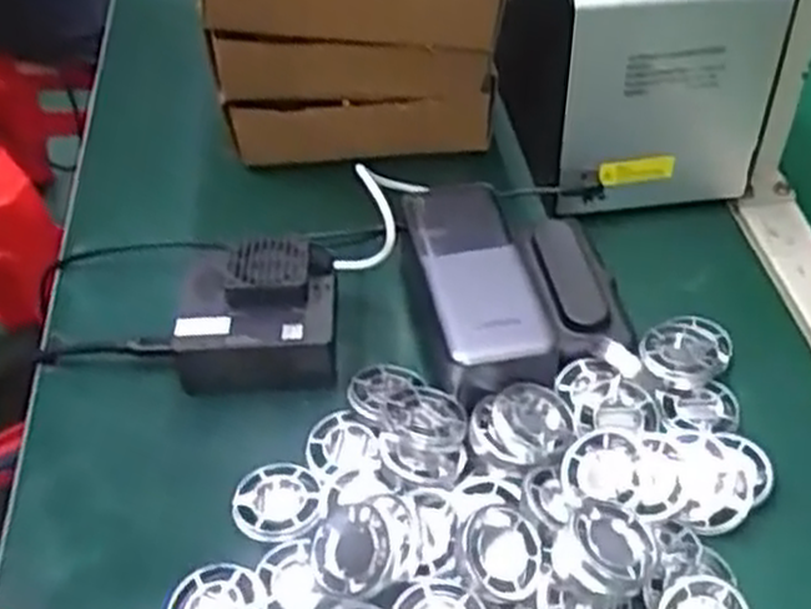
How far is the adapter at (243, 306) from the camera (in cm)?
48.9
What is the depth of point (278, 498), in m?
0.426
